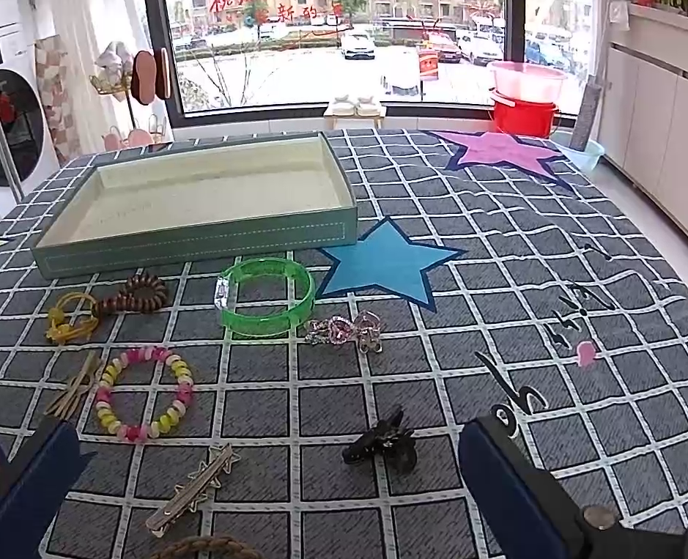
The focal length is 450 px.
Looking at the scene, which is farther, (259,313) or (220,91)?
(220,91)

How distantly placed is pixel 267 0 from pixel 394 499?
219.6 centimetres

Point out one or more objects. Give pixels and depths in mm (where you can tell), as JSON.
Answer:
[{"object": "blue star", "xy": [387, 262], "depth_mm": 361}, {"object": "brown coiled hair tie", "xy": [136, 292]}, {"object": "yellow hair tie", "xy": [69, 313]}, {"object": "clear green bangle", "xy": [267, 298]}, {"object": "shallow green tray", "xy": [200, 238], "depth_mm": 351}, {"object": "beaded bracelet", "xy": [146, 393]}]

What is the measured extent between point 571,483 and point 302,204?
339mm

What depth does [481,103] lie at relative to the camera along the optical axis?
6.974ft

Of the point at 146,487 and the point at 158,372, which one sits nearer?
the point at 146,487

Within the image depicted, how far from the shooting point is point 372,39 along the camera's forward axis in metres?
1.96

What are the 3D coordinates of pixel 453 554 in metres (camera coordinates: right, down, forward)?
(0.055, 0.123, 0.174)

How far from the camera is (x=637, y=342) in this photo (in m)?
0.28

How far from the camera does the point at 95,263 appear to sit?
34.5cm

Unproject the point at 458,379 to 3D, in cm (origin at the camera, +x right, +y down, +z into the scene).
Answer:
(7.0, 5.9, 26.1)

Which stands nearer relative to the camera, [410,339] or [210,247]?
[410,339]

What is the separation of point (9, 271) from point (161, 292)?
0.20 m

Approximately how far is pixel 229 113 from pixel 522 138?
182.0 centimetres

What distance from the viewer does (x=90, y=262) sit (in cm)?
34.4

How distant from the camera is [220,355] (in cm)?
27.5

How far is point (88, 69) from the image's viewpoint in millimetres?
1681

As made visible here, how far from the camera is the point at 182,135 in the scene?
2145 millimetres
